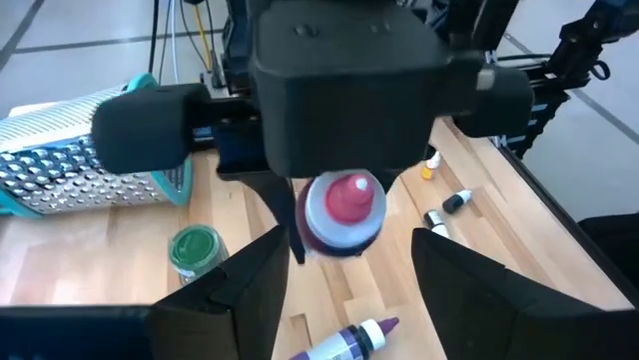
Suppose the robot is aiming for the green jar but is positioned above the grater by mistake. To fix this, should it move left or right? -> Right.
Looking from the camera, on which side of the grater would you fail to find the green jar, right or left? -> Left.
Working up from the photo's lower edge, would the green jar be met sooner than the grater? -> Yes.
